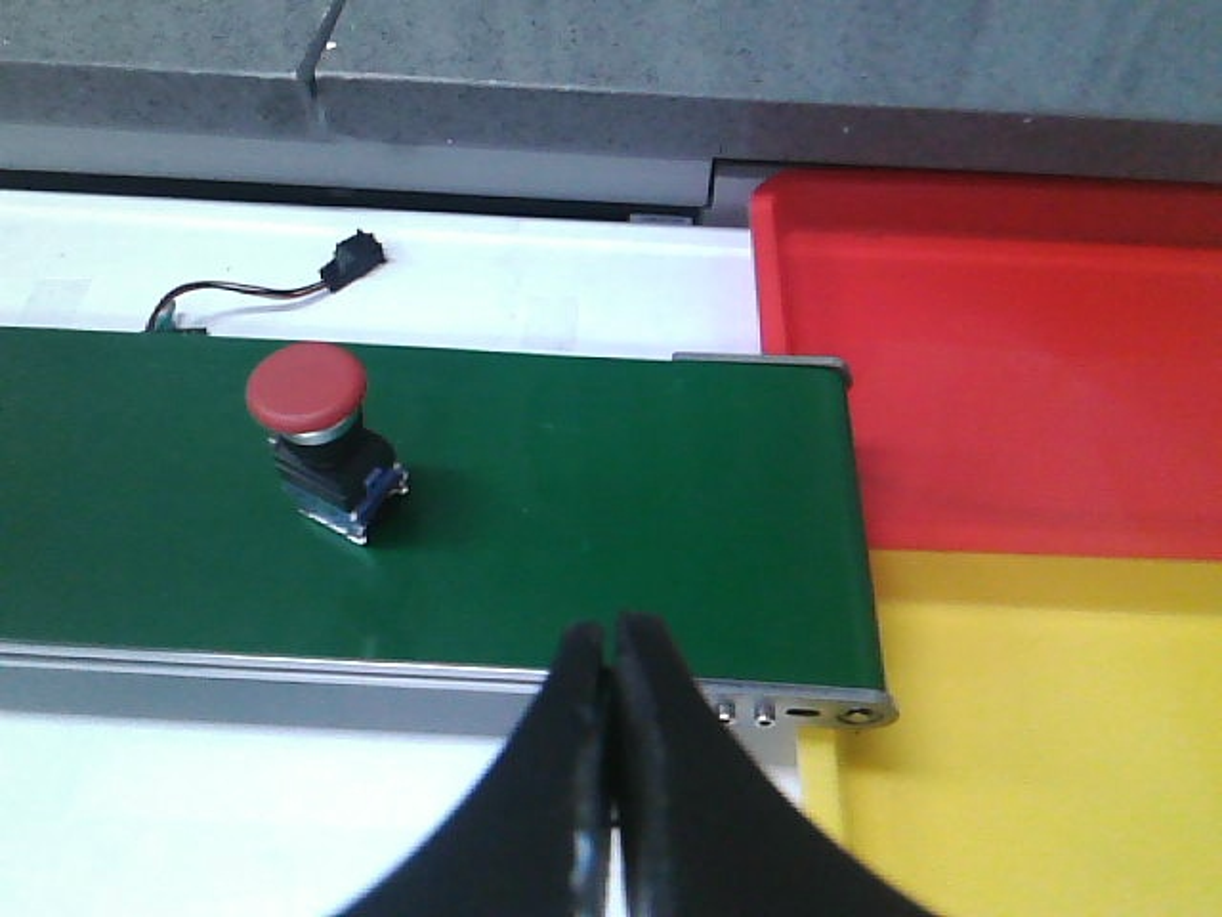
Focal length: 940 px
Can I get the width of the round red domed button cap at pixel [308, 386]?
I'd put it at 38mm.
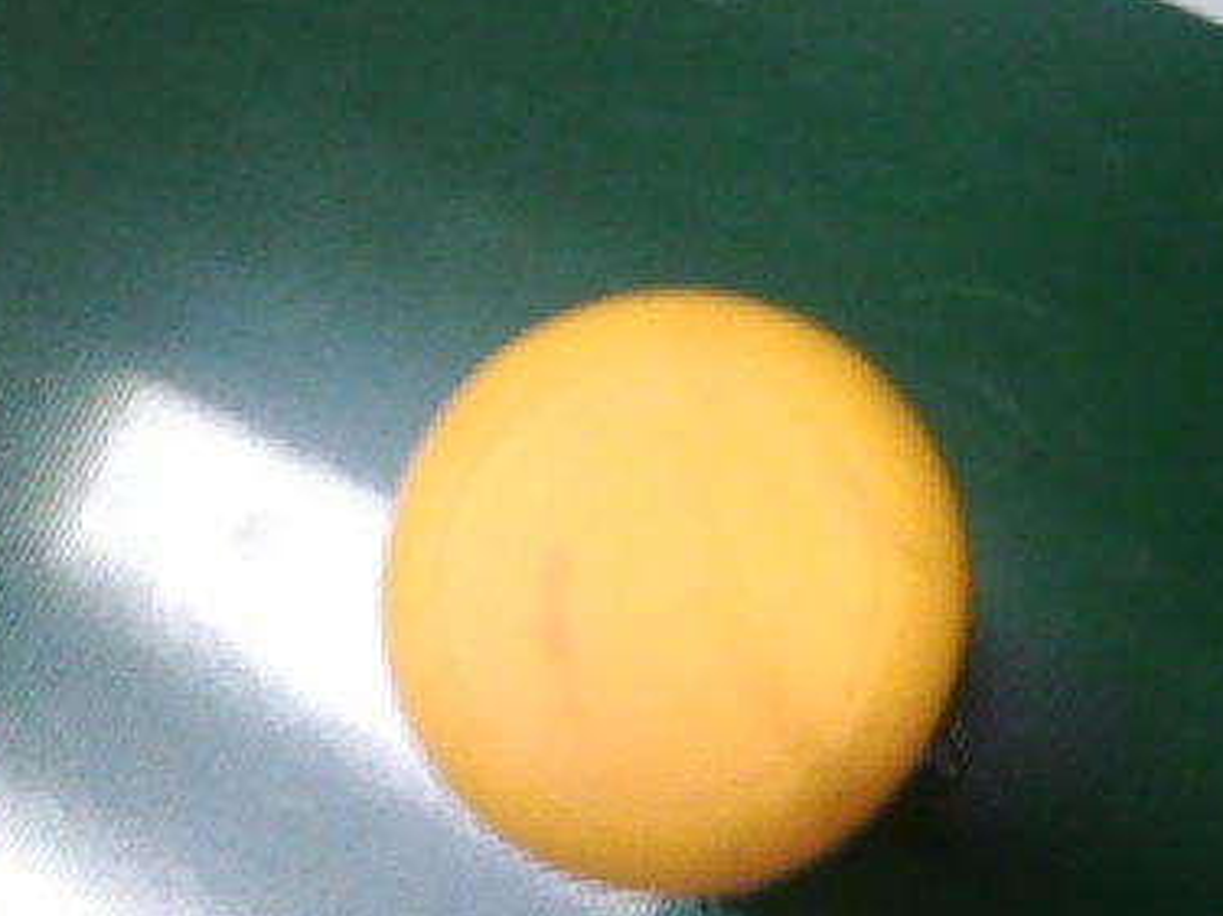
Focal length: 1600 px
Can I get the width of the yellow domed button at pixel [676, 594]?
I'd put it at 40mm.
